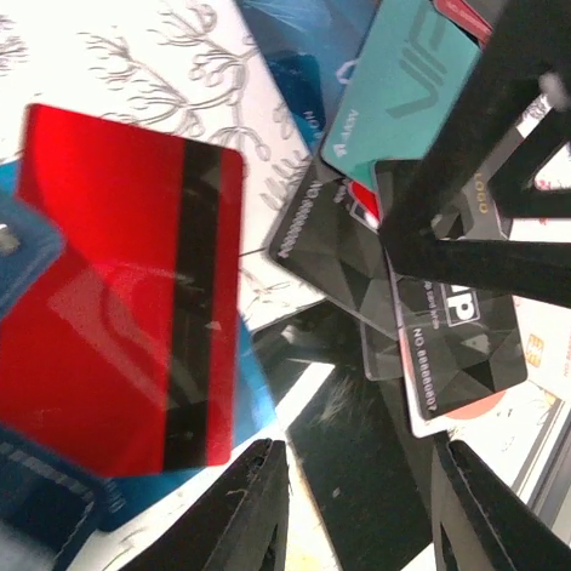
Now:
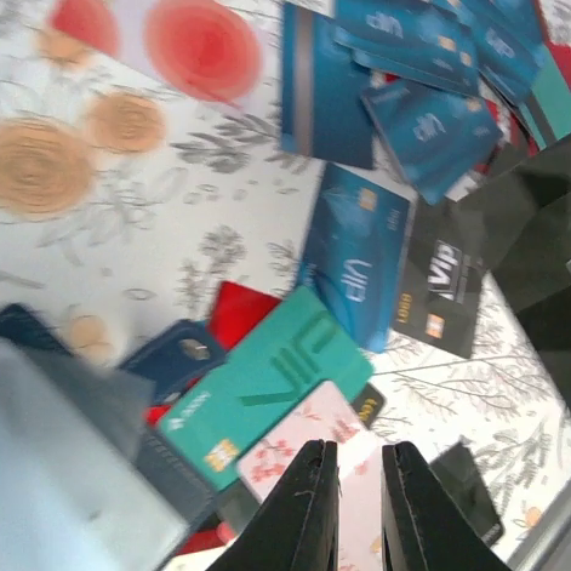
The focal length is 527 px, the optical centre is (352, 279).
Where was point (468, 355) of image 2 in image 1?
hidden
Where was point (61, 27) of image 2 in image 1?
out of view
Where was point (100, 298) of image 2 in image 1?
out of view
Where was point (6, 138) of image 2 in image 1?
out of view
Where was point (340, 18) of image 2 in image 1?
out of view
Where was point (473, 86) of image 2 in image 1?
out of view
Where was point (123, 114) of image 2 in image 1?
out of view
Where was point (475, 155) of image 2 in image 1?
out of view
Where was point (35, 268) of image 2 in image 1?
out of view
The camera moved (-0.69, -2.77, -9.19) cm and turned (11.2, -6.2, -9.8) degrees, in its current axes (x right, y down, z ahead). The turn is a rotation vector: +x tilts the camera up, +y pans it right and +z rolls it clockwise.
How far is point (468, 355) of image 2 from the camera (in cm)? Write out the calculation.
Match in image 1: hidden, so can't triangulate
Depth by eye ≈ 28.0 cm
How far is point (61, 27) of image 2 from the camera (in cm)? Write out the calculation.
Match in image 1: out of view, so can't triangulate
Depth by eye ≈ 21.2 cm
